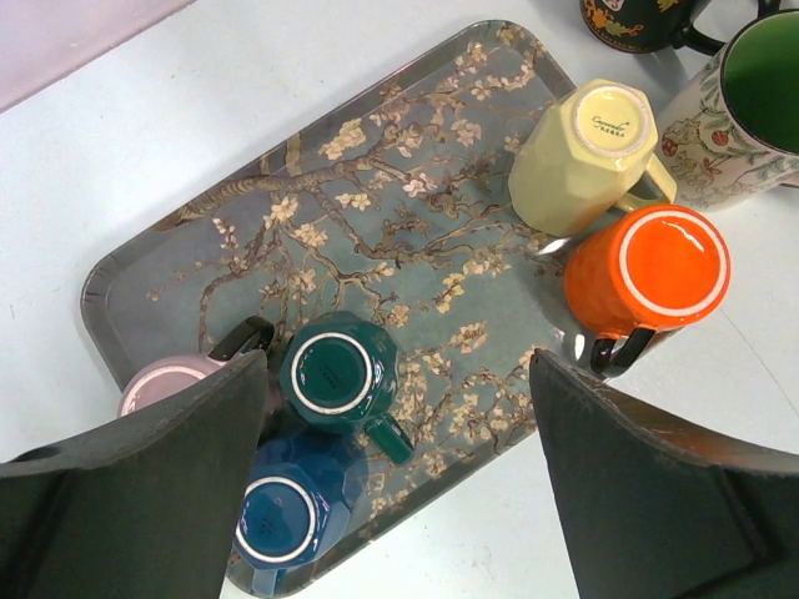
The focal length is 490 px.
Q: In standard image coordinates, where y grows downward, which of the blue mug @ [285, 518] or the yellow mug @ [587, 150] has the larger y value?
[A] the yellow mug
[B] the blue mug
A: [B]
Q: Which of the yellow mug @ [587, 150] or the pink mug @ [162, 384] has the larger y coordinate if y increases upward in the image?
[A] the pink mug
[B] the yellow mug
A: [B]
Q: If the yellow mug @ [587, 150] is tapped gently on its left side as the camera sees it, so it shifts a bit, are the pink mug @ [162, 384] and the yellow mug @ [587, 150] closer together or further apart afterwards?
[A] further apart
[B] closer together
A: [A]
Q: Rotate the picture 90 degrees clockwise: which edge, bottom or top, is the yellow mug @ [587, 150] now closer to?
[A] bottom
[B] top
A: [A]
Q: In a Ken Burns effect going from the orange mug @ [649, 265] to the teal mug @ [331, 372], does the view drift right or left?
[A] left
[B] right
A: [A]
Q: Turned upside down, would this picture show the pink mug @ [162, 384] on the gripper's left?
[A] yes
[B] no
A: [B]
